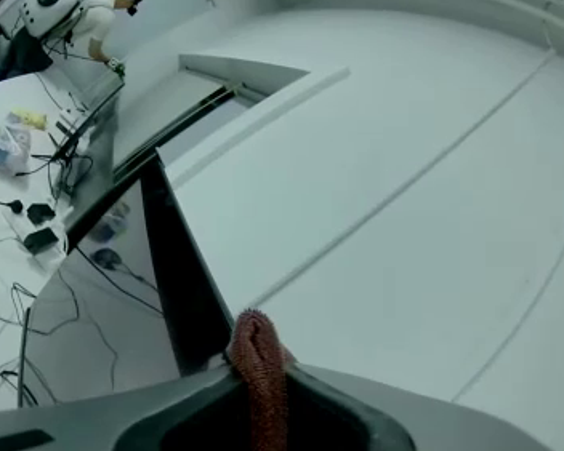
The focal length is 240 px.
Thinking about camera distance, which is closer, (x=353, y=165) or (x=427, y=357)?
(x=427, y=357)

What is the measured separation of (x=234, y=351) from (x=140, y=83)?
9.579 feet

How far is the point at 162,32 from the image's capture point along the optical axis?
1.94 m

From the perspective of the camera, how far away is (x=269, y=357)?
8.8 cm

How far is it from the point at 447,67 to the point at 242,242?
2.847 ft

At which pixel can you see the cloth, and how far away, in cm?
(260, 434), 8.3 cm

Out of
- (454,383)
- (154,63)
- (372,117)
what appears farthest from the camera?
(154,63)

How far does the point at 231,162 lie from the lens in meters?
0.66

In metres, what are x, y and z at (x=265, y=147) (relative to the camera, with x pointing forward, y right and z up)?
(0.651, -0.046, 0.214)

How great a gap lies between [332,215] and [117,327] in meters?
0.55

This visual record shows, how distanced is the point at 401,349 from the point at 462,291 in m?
0.13

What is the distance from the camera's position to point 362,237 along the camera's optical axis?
415 millimetres

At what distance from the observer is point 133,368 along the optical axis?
0.40 m

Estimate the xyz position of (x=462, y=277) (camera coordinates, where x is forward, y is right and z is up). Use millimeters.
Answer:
(321, 281, -77)

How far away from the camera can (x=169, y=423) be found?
0.05 metres

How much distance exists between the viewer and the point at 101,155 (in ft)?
2.87

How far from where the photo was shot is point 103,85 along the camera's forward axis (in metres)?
1.86

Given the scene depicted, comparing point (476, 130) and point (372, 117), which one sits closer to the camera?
point (476, 130)
